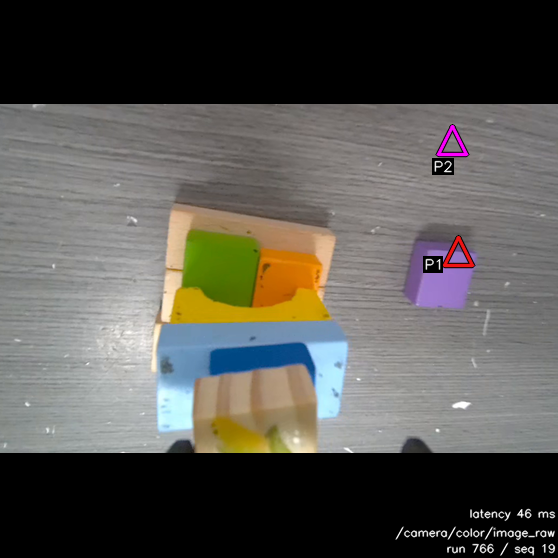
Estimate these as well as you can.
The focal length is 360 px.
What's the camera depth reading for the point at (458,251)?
18.3 cm.
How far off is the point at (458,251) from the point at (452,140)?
5.3 cm.
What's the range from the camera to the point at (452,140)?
17.6 cm.
